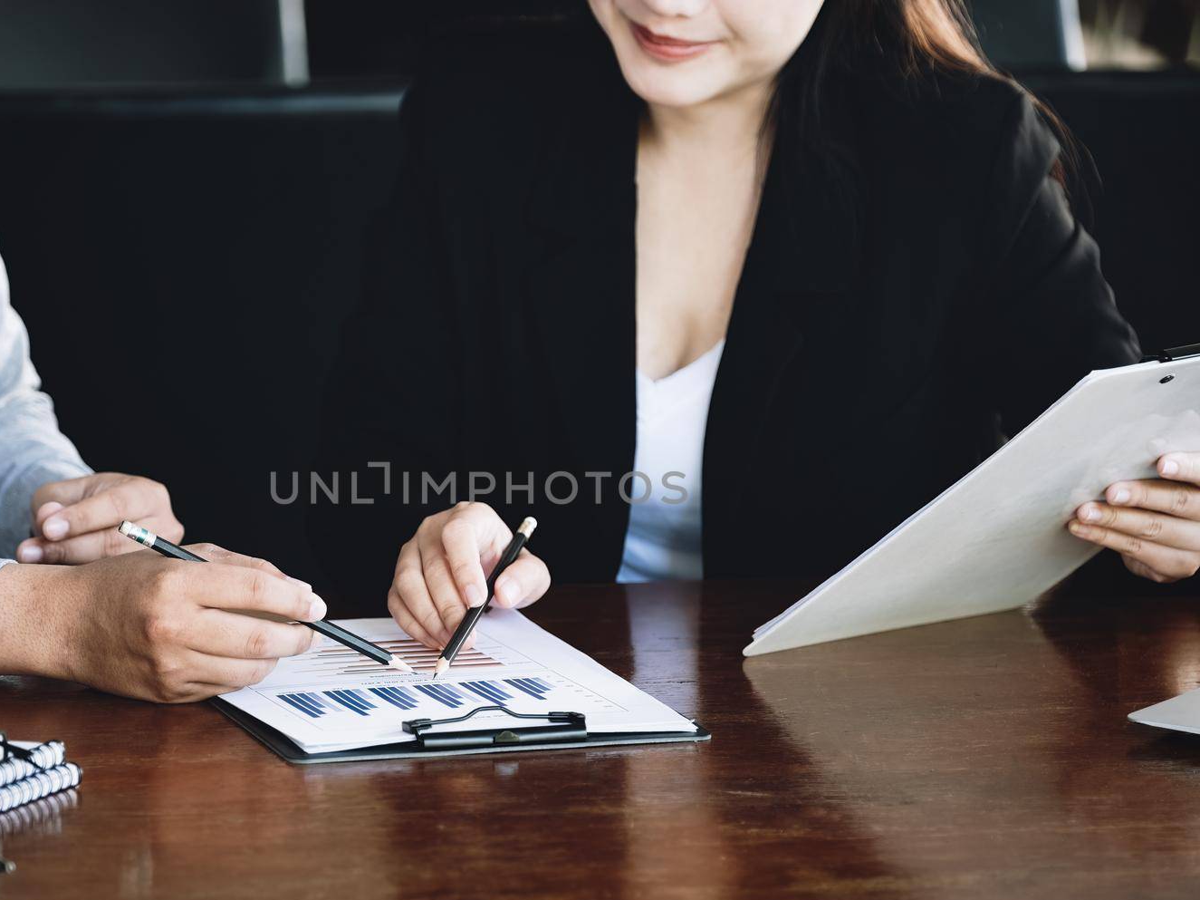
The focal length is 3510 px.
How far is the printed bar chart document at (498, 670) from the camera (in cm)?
196.0
